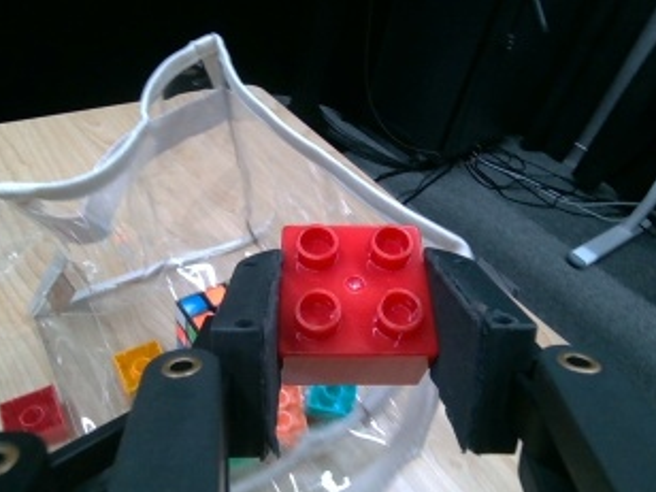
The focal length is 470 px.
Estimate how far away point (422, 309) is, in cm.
9.5
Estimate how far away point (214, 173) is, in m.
0.517
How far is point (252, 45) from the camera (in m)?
1.311
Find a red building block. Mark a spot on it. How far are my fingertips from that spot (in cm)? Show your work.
Where the fingertips would meet: at (351, 280), depth ≈ 11.2 cm
Red building block: at (356, 339), depth ≈ 9.1 cm
Forward = object depth - fingertip depth = 9.1 - 11.2 = -2.1 cm
Right of the fingertips ≈ -0.1 cm
Down from the fingertips ≈ 1.0 cm
Distance = √(forward² + right² + down²) = √((-2.1)² + (-0.1)² + 1.0²) = 2.3 cm
